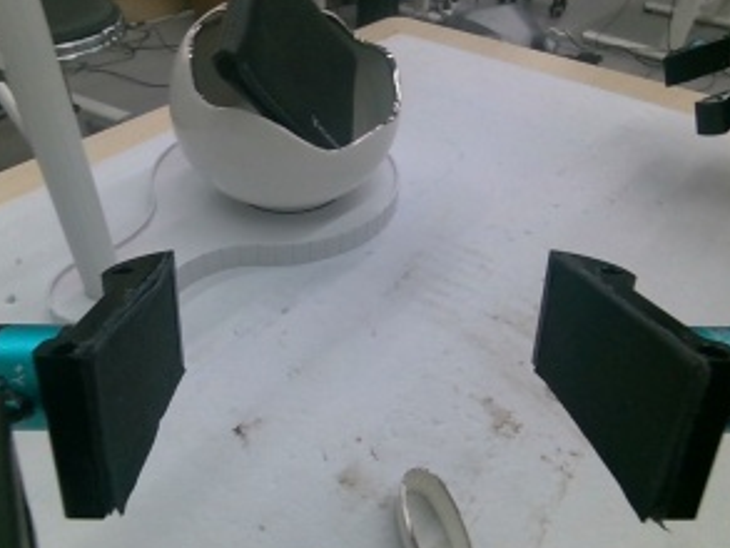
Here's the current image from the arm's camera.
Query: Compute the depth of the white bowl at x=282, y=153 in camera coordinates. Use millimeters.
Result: The camera is 275 millimeters from the white bowl at x=282, y=153.
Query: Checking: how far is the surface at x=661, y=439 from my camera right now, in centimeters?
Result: That's 7.8 centimeters.
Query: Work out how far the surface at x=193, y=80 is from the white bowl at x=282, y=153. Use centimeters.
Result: Somewhere around 6.1 centimeters.
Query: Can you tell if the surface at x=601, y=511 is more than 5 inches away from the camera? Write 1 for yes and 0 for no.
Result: 1
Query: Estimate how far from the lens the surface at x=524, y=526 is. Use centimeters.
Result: The surface at x=524, y=526 sits about 21.3 centimeters away.
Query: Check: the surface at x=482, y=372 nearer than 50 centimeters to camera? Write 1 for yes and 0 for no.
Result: 1
